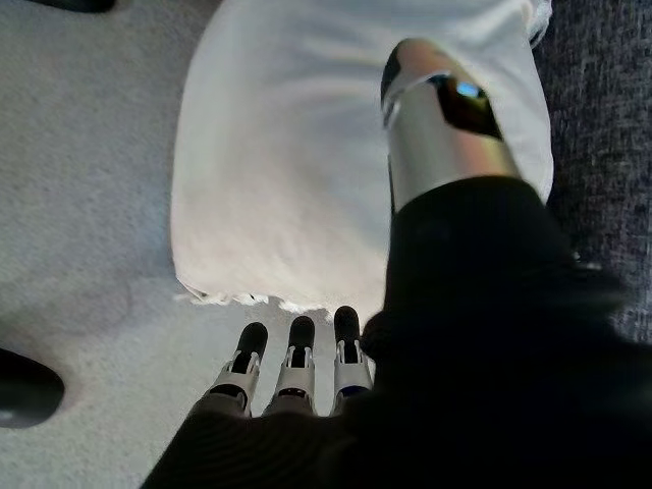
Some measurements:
What is the Euclidean distance between the surface at (422, 14) and the surface at (214, 66)? Measure in centimetres. Just the number. Answer: 16.3
At what distance from the camera does the surface at (63, 114) appear? Measure in centimetres. Just the number. Answer: 34.0
For this image, determine the depth of the surface at (422, 14). Measure in centimetres. Just the number. Answer: 16.1
How much is the distance from the surface at (149, 46) to the surface at (420, 16)? Measure in centimetres. Just the number. Answer: 36.3
The surface at (420, 16) closer than the surface at (214, 66)? (yes/no) Answer: yes
Would you say the surface at (375, 212) is behind the surface at (149, 46), depth-wise, from the camera's view? (yes/no) Answer: no
